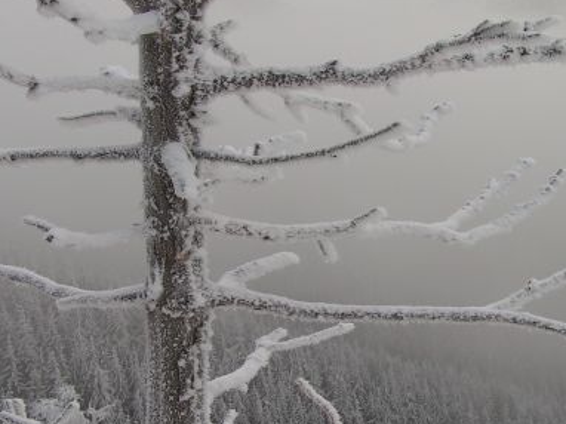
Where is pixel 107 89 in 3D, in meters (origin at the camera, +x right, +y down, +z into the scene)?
(-0.72, -0.51, 2.79)

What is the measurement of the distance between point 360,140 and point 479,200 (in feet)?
2.70

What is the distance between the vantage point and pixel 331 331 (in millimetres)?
3307

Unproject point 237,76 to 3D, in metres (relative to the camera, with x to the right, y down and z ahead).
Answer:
(-0.17, -0.53, 2.58)

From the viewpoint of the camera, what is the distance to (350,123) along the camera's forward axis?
121 inches

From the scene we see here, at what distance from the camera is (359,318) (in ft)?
8.96

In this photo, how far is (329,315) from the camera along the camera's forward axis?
2.82 metres

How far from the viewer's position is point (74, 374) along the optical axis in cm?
7038

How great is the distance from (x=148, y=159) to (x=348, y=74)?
0.99 m

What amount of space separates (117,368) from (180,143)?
230 ft

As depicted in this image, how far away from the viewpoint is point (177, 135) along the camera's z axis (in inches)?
109

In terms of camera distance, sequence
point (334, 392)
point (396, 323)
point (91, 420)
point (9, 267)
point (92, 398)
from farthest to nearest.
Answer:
1. point (334, 392)
2. point (92, 398)
3. point (91, 420)
4. point (9, 267)
5. point (396, 323)

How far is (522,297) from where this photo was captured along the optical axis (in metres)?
2.53

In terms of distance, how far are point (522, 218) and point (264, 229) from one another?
3.43 feet

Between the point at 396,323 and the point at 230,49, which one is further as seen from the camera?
the point at 230,49

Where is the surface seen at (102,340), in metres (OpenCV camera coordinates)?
(-21.44, 15.40, 81.30)

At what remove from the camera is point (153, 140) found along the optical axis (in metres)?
2.81

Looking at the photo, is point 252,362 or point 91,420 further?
point 91,420

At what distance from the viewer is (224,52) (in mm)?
3243

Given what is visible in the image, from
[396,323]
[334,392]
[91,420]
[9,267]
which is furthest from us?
[334,392]

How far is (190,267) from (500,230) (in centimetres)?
134

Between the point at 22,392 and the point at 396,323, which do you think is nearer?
the point at 396,323

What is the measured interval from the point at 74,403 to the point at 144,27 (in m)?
6.92
